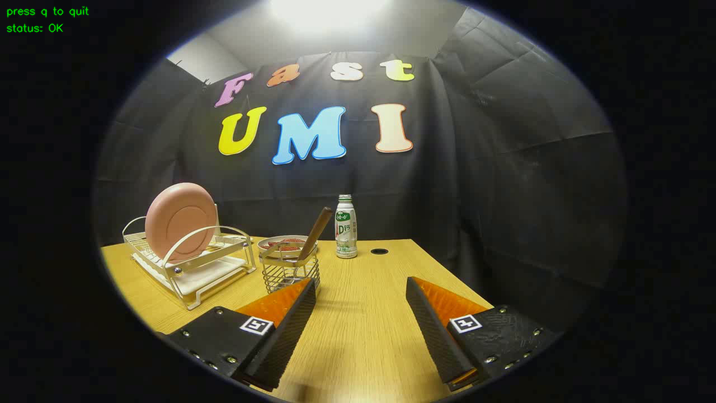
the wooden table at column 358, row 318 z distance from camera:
8.3 inches.
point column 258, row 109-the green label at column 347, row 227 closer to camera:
The green label at column 347, row 227.
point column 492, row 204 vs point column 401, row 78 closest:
Point column 492, row 204.
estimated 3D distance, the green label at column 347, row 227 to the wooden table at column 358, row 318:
11.8 inches.
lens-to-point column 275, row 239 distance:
23.8 inches.
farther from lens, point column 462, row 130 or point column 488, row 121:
Point column 462, row 130.
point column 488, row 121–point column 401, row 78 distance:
22.6 inches.
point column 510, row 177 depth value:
17.7 inches.
